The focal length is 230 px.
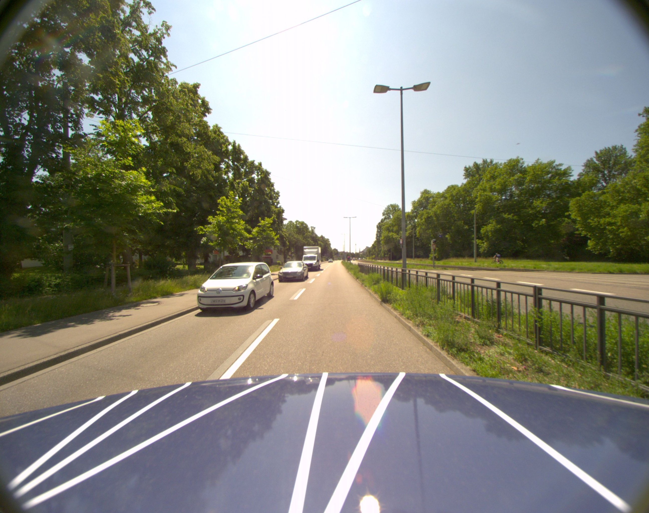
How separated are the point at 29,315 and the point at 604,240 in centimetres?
5458

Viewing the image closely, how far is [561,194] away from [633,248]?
16693 mm

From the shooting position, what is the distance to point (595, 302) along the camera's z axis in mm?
8072

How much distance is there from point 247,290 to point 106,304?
4.63 metres

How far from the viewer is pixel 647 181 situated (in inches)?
1189

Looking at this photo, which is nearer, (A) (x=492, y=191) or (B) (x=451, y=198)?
(A) (x=492, y=191)

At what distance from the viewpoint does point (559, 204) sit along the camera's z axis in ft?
142

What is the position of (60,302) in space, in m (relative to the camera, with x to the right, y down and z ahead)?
(-7.72, 1.27, 6.64)

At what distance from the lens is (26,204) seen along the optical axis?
8120mm

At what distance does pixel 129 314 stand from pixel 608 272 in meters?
29.1

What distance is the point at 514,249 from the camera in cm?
4739

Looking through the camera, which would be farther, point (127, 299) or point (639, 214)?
point (639, 214)

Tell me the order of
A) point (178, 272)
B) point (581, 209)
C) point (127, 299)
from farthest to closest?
point (581, 209)
point (178, 272)
point (127, 299)

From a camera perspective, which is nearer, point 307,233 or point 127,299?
point 127,299

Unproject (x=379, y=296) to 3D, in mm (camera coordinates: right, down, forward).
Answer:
(1714, 1182, 7276)

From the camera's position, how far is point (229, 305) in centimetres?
652

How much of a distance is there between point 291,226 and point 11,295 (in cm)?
5121

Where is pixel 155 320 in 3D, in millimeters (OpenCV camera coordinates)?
(-4631, 1673, 6202)

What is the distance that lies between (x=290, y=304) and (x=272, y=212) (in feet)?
93.6

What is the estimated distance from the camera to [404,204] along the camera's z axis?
31.5 ft

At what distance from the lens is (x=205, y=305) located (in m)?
6.52

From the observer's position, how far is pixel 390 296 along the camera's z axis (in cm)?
714

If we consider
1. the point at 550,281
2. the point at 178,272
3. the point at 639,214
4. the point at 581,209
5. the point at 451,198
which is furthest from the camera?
the point at 451,198
